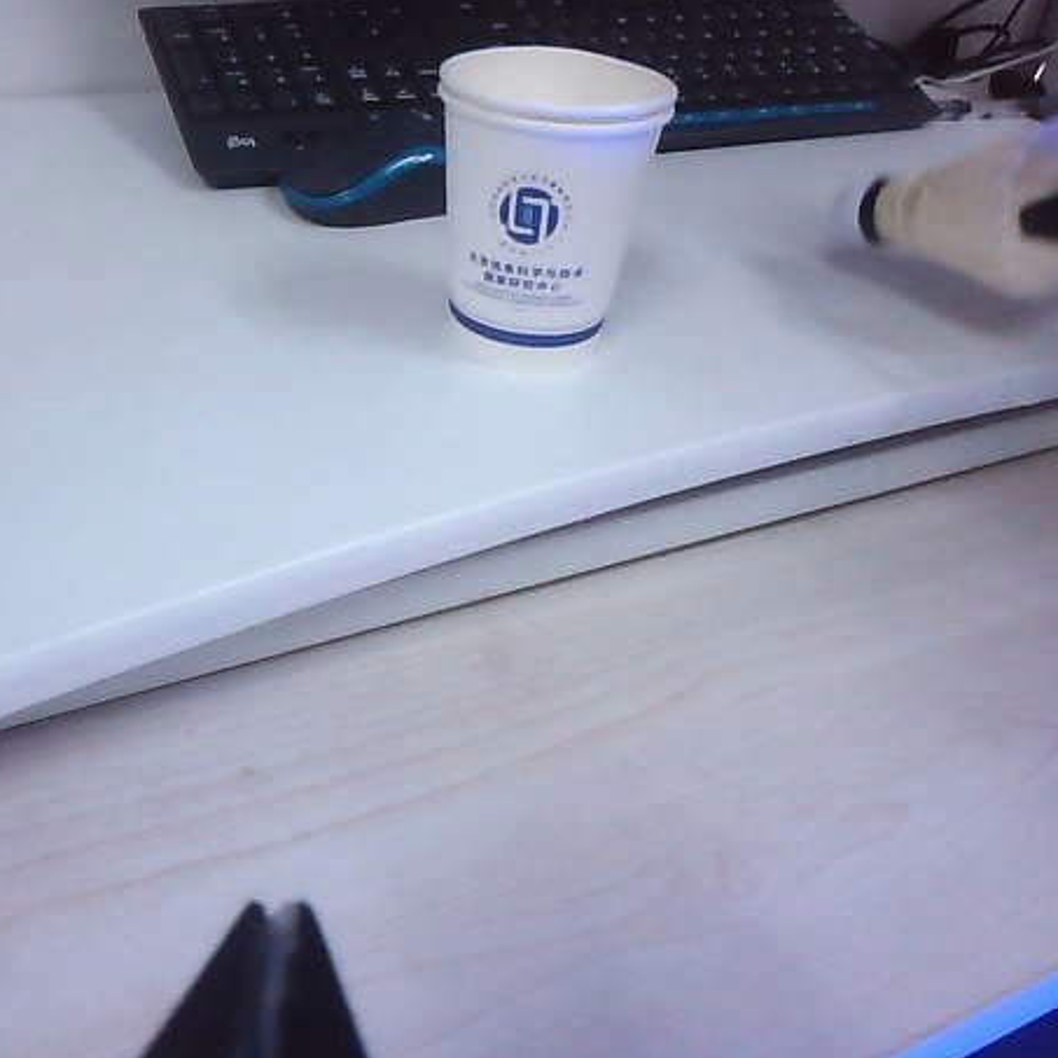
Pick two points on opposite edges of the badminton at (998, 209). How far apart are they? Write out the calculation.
Physical span: about 5.5 cm
Endpoints: (979, 151), (1028, 295)
Span in the image = sqrt((1028 - 979)^2 + (295 - 151)^2) = 152 px
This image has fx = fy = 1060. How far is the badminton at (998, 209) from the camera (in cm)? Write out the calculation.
Distance from the camera = focal length * physical span / span in the image = 1060 * 5.5 / 152 = 38.4 cm
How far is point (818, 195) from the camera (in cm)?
51.3
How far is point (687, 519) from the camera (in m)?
0.355
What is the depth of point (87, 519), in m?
0.278
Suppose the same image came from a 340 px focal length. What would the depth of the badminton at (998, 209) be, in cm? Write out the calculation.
Distance from the camera = focal length * physical span / span in the image = 340 * 5.5 / 152 = 12.3 cm
